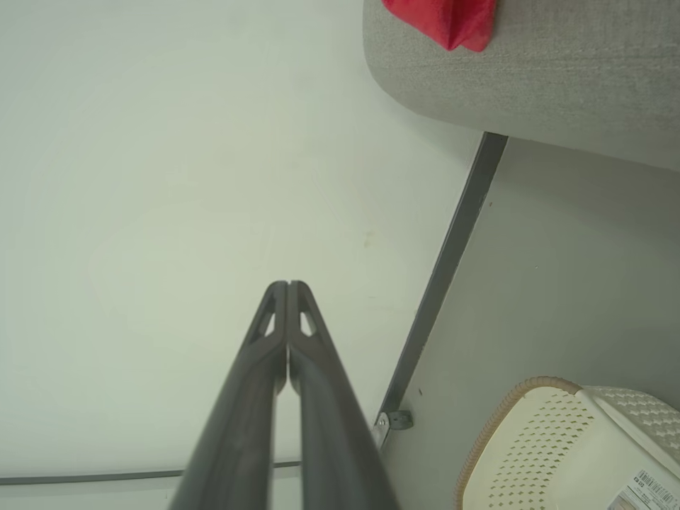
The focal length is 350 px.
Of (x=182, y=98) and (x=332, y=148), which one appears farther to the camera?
(x=332, y=148)

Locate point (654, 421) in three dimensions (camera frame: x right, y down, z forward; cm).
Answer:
(29.1, 15.4, 32.9)

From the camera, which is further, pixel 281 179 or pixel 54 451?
pixel 54 451

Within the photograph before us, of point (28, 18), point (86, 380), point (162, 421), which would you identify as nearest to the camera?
point (28, 18)

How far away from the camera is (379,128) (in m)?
0.566

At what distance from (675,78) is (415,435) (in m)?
0.867

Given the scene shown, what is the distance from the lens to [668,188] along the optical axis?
42.4 cm

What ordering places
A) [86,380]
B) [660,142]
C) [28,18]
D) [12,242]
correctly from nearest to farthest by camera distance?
[660,142]
[28,18]
[12,242]
[86,380]

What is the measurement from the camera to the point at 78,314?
1.817ft

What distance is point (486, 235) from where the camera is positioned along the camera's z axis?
68.4 centimetres

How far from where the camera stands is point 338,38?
491 millimetres

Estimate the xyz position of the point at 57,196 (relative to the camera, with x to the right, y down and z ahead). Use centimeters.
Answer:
(-40.9, -8.7, 46.7)

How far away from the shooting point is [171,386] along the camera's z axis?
0.686 metres

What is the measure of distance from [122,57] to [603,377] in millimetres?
744

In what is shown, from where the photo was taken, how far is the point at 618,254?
47.1cm

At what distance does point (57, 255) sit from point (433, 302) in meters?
0.707

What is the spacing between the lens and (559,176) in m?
0.557

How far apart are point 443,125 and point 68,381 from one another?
82.8cm

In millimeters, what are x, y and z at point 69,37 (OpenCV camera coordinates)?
(-326, -265, 398)

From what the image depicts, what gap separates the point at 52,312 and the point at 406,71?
0.643 m

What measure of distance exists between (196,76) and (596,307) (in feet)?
2.016

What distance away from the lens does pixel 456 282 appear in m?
0.747

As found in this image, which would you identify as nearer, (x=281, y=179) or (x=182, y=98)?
(x=182, y=98)
